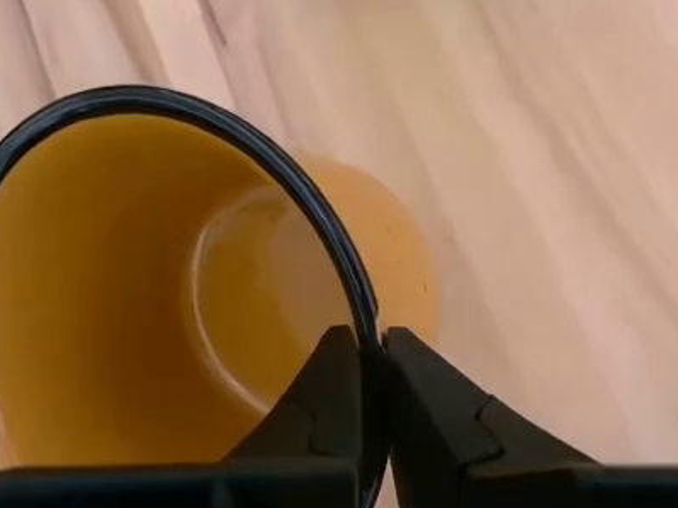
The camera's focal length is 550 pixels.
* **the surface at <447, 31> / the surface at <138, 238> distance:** 7.2 in
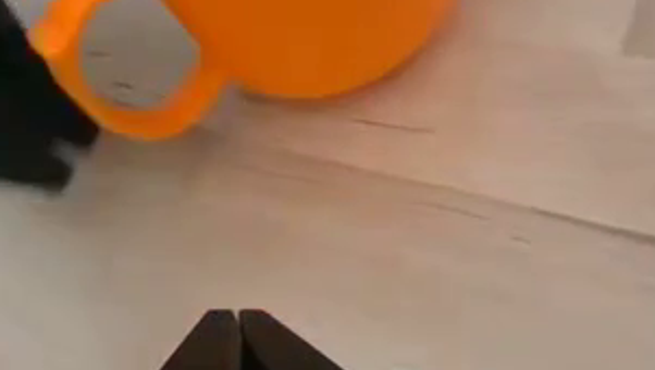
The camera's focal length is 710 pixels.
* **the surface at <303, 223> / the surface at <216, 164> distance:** 1.5 in
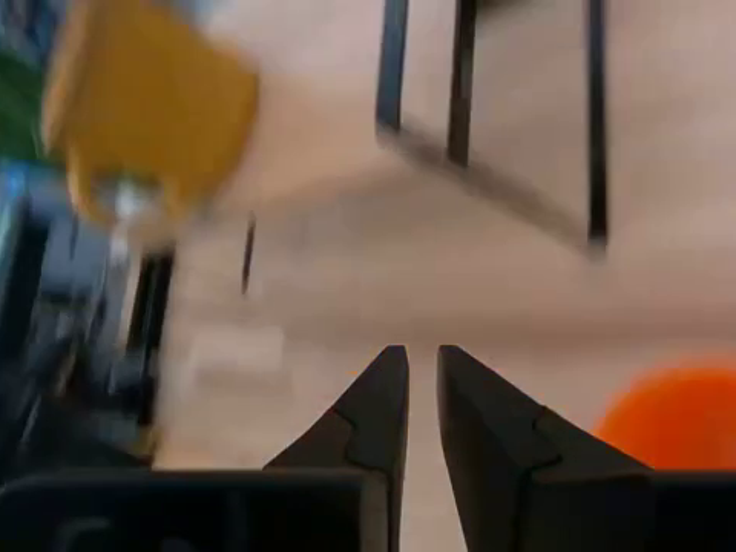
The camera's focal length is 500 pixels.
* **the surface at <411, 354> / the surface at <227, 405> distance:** 10.7 in
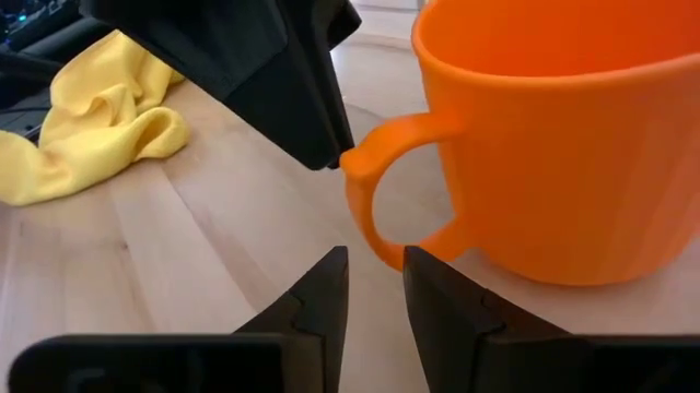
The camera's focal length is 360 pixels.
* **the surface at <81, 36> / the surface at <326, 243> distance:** 32.3 in
